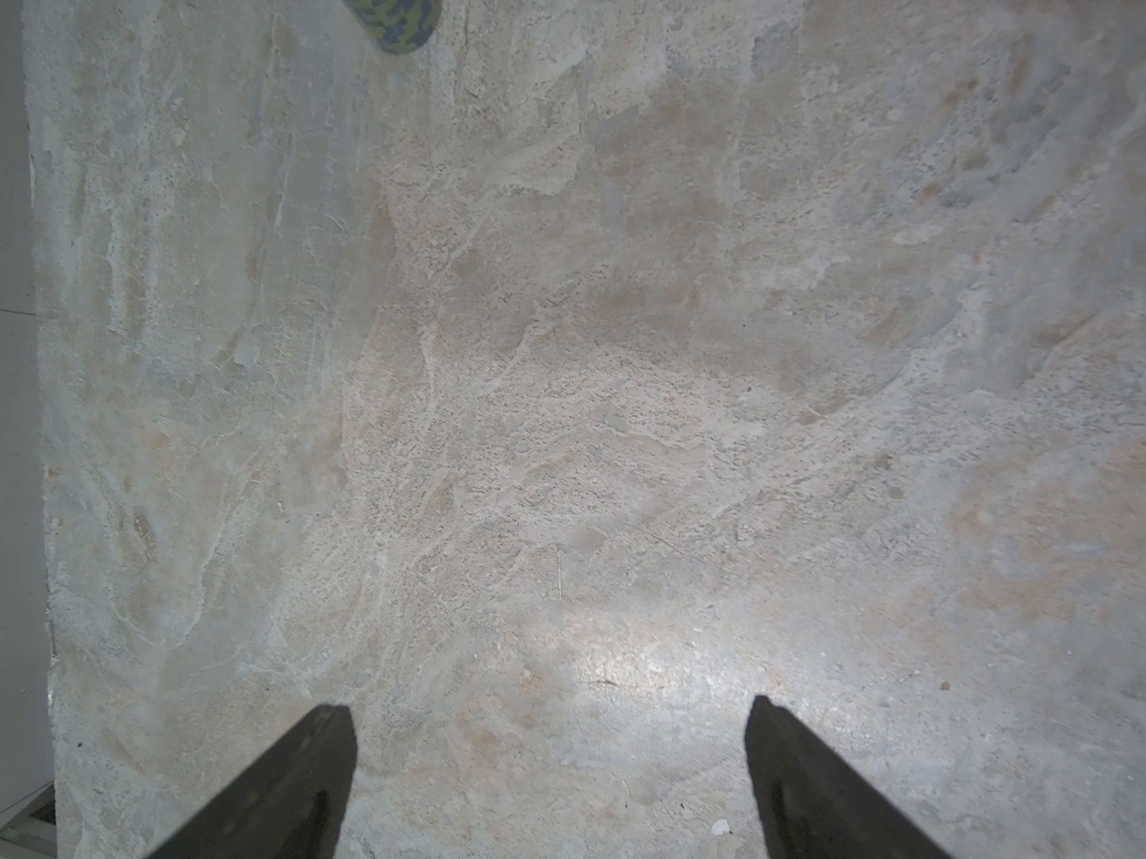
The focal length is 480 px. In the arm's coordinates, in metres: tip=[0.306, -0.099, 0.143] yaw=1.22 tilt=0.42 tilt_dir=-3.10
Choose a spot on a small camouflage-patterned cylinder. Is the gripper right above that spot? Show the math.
Small camouflage-patterned cylinder: pixel (396, 37)
Spot straight below the gripper: (604, 537)
Error right in the picture: about -0.092 m
Error up in the picture: about 0.207 m
Picture right, in the arm's axes = (cos(yaw), sin(yaw)) = (cos(1.22), sin(1.22)) = (0.344, 0.939)
Picture up, in the arm's axes = (-sin(yaw), cos(yaw)) = (-0.939, 0.344)
Move = error right * picture right + error up * picture up = -0.092 * (0.344, 0.939) + 0.207 * (-0.939, 0.344) = (-0.226, -0.015) m
Goal = tip + move = (0.306, -0.099) + (-0.226, -0.015) = (0.080, -0.114) m
Length of the move = sqrt((-0.226)^2 + (-0.015)^2) = 0.226 m
Lined up (within 0.02 m)? 0.226 >= 0.02, so no
